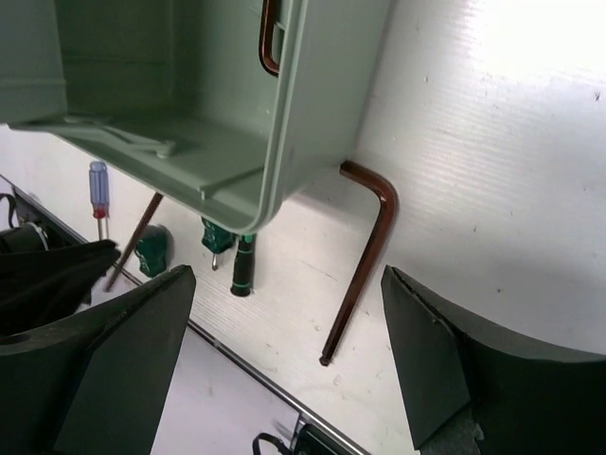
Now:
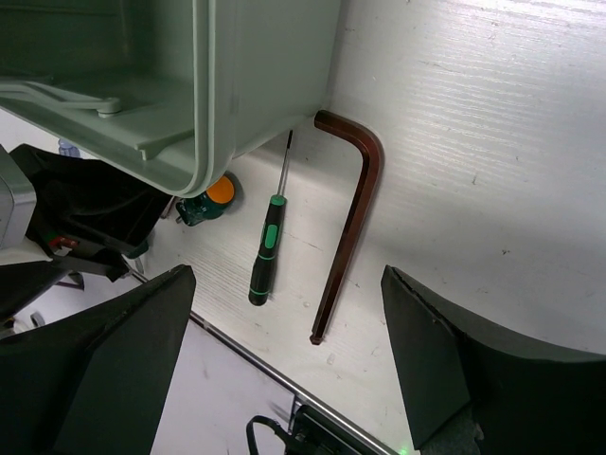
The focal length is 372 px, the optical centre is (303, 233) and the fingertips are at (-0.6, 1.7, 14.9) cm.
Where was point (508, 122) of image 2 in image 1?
[505, 183]
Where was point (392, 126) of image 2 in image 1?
[407, 178]
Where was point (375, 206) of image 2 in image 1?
[389, 245]
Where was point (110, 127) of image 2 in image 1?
[167, 166]
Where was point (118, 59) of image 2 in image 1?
[162, 101]
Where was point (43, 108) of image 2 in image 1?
[108, 147]
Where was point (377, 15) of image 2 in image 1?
[400, 88]
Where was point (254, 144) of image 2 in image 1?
[297, 189]
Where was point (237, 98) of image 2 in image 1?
[294, 148]
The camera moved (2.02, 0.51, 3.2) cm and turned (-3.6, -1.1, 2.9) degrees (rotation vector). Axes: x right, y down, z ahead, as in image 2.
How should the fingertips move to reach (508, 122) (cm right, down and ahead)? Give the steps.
Match in image 1: (505, 183)
Lens distortion: small
Corrected for the turn = (505, 183) rotated by (3.6, 1.1, -2.9) degrees = (513, 148)
Shift in y = 148 - 122 = 26 px
Pixels from centre = 148 - 233 = -85 px
Depth = (focal length * move down - pixels from centre * move ahead) / shift = (372 * 0.51 - (-85) * 3.2) / 26 = (189.72 - (-272)) / 26 = 461.72 / 26 = 17.8 cm
Right of the camera ~ 10.0 cm
Down from the camera ~ -5.3 cm
From the fingertips = (right, down, depth) - fingertips = (10.0, -5.3, 17.8) - (-0.6, 1.7, 14.9) = (10.6, -7.0, 2.9) cm
Between the fingers? no
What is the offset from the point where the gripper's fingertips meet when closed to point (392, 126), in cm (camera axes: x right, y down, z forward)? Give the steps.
Match in image 1: (407, 178)
Lens distortion: small
Corrected for the turn = (407, 178) rotated by (3.6, 1.1, -2.9) degrees = (412, 148)
Shift in y = 148 - 126 = 22 px
Pixels from centre = 148 - 233 = -85 px
Depth = (focal length * move down - pixels from centre * move ahead) / shift = (372 * 0.51 - (-85) * 3.2) / 22 = (189.72 - (-272)) / 22 = 461.72 / 22 = 21.0 cm
Right of the camera = (x - centre x) * depth / focal length = (392 - 303) * 21.0 / 372 = 5.0 cm
Down from the camera = (y - centre y) * depth / focal length = (126 - 233) * 21.0 / 372 = -6.0 cm
From the fingertips = (right, down, depth) - fingertips = (5.0, -6.0, 21.0) - (-0.6, 1.7, 14.9) = (5.6, -7.7, 6.1) cm
Between the fingers? no
